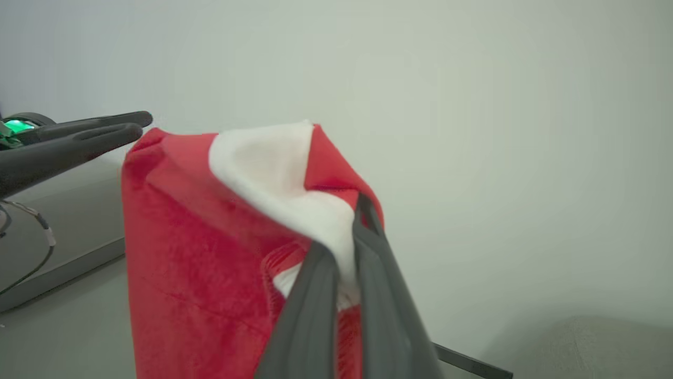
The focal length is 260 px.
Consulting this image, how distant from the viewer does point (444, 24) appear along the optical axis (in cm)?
36.2

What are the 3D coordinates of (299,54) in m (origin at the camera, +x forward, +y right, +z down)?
(0.459, -0.064, -0.238)

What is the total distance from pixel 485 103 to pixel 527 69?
0.213 feet

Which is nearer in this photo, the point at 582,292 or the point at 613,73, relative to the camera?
the point at 613,73

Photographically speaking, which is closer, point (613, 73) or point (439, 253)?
point (613, 73)

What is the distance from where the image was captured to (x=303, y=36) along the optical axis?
17.50 inches

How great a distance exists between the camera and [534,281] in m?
0.428

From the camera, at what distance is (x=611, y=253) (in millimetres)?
371

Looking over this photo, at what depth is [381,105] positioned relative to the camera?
43.3 centimetres

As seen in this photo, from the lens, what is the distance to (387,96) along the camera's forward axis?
0.424 meters

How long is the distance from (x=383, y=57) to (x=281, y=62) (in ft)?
0.624

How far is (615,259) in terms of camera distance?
0.371 m

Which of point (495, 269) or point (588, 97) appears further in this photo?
point (495, 269)

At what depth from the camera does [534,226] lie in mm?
399

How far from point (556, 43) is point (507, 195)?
213 mm

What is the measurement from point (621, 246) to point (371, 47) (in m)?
0.481

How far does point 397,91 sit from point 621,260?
42.5 centimetres

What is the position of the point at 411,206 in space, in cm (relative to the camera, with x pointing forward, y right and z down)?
(46.9, 13.7, 3.1)

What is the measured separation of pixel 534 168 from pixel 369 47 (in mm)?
311

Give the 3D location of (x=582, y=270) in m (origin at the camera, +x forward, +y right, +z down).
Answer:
(0.395, 0.389, 0.128)

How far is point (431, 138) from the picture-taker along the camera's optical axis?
41.9cm
